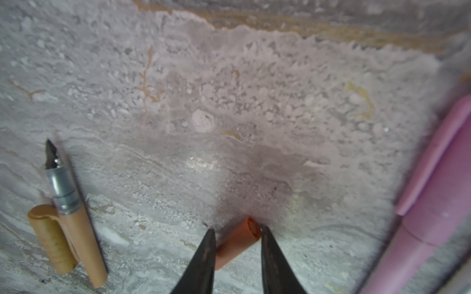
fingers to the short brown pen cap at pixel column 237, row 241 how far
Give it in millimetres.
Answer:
That's about 3 mm.
